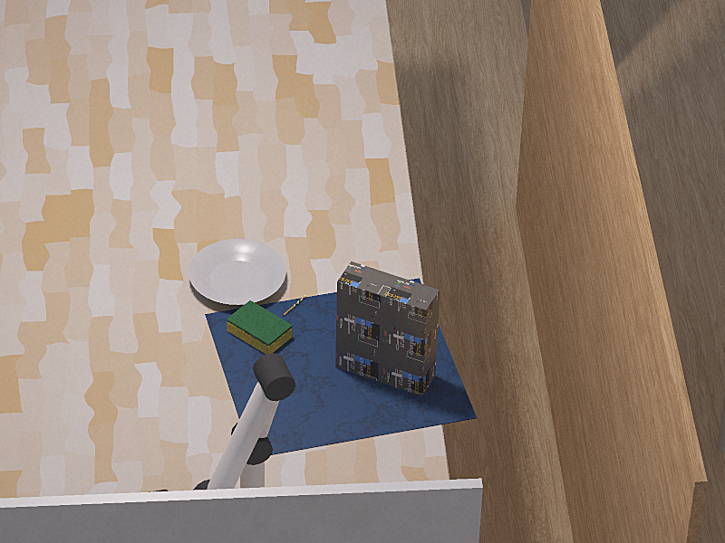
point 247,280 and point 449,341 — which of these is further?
point 449,341

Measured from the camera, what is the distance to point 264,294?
5.243 m

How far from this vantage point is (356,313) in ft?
16.440

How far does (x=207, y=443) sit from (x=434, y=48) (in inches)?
94.29

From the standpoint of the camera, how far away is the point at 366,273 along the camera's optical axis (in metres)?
4.995

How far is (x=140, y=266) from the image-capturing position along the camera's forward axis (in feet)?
17.439

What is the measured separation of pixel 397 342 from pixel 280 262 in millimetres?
385

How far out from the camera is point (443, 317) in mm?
6440

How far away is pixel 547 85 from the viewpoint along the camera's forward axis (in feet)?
19.959

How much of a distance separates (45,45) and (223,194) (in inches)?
23.35

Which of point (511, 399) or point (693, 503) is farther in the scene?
point (511, 399)

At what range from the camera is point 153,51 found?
5794mm

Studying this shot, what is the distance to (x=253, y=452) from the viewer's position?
4.691m

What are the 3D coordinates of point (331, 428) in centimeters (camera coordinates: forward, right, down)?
(501.2, -5.6, 27.9)

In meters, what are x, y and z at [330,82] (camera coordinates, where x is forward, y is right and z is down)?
(5.729, -0.065, -0.384)

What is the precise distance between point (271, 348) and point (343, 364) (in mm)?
137

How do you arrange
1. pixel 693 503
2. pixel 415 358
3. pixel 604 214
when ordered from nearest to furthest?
pixel 693 503 < pixel 415 358 < pixel 604 214
